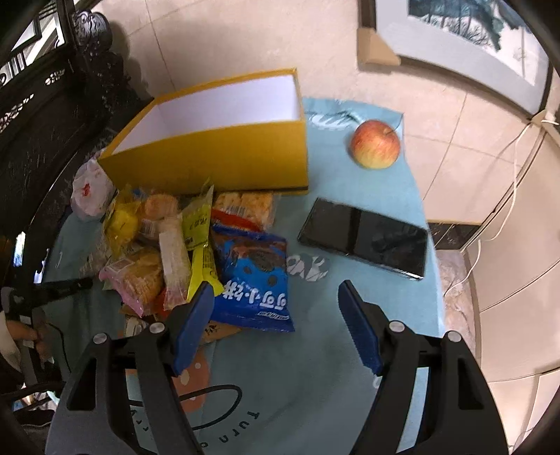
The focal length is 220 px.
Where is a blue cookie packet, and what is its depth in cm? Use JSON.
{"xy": [252, 276], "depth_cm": 19.2}
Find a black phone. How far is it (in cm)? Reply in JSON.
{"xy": [364, 238], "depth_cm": 24.5}
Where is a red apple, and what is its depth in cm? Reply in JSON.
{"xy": [376, 143], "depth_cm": 26.5}
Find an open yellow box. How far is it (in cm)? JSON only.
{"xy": [217, 147], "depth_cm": 23.1}
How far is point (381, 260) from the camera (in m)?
0.23
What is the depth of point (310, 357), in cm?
18.5
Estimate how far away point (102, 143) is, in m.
0.40
